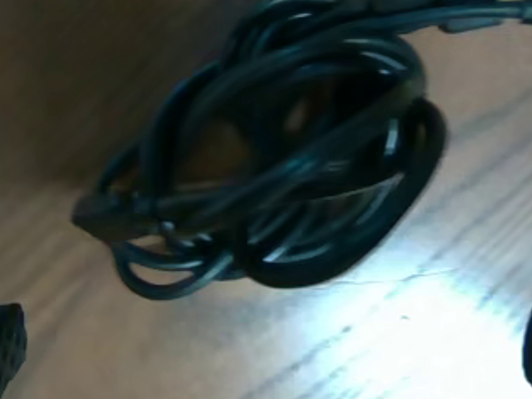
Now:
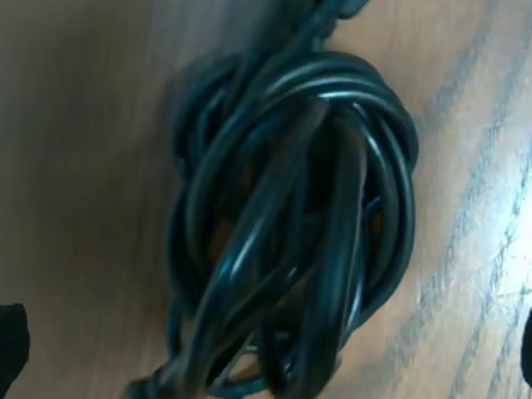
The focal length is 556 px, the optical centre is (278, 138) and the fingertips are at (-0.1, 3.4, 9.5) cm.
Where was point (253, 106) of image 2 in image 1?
[330, 42]
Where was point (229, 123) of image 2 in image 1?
[301, 42]
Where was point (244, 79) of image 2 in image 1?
[334, 17]
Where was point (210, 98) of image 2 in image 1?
[293, 11]
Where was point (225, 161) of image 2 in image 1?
[274, 74]
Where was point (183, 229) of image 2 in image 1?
[191, 102]
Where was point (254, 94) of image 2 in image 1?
[333, 37]
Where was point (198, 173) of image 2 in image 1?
[243, 67]
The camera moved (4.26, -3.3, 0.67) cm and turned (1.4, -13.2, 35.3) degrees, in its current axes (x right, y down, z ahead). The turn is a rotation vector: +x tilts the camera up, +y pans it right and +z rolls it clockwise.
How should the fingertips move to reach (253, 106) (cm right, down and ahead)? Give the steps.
Same point in image 1: (330, 42)
Lens distortion: small
Without the rotation = (330, 42) rotated by (-1.4, 13.2, -35.3) degrees = (391, 0)
Shift in x = 391 − 253 = 138 px
Pixels from centre = 391 − 278 = 113 px
Depth = (focal length × move right − pixels from centre × move ahead) / shift = (556 × 4.26 − 113 × 0.67) / 138 = (2368.56 − 75.71) / 138 = 2292.85 / 138 = 16.6 cm
Right of the camera = (x − centre x) × depth / focal length = (253 − 278) × 16.6 / 556 = -0.7 cm
Down from the camera = (y − centre y) × depth / focal length = (106 − 138) × 16.6 / 556 = -1.0 cm
Offset = (right, down, depth) − fingertips = (-0.7, -1.0, 16.6) − (-0.1, 3.4, 9.5) = (-0.6, -4.4, 7.1) cm
Between the fingers? no
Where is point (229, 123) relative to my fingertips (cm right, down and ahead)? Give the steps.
Same point in image 1: (301, 42)
Lens distortion: small
Without the rotation = (301, 42) rotated by (-1.4, 13.2, -35.3) degrees = (366, 19)
Shift in x = 366 − 229 = 137 px
Pixels from centre = 366 − 278 = 88 px
Depth = (focal length × move right − pixels from centre × move ahead) / shift = (556 × 4.26 − 88 × 0.67) / 137 = (2368.56 − 58.96) / 137 = 2309.6 / 137 = 16.9 cm
Right of the camera = (x − centre x) × depth / focal length = (229 − 278) × 16.9 / 556 = -1.5 cm
Down from the camera = (y − centre y) × depth / focal length = (123 − 138) × 16.9 / 556 = -0.5 cm
Offset = (right, down, depth) − fingertips = (-1.5, -0.5, 16.9) − (-0.1, 3.4, 9.5) = (-1.4, -3.9, 7.4) cm
Between the fingers? no
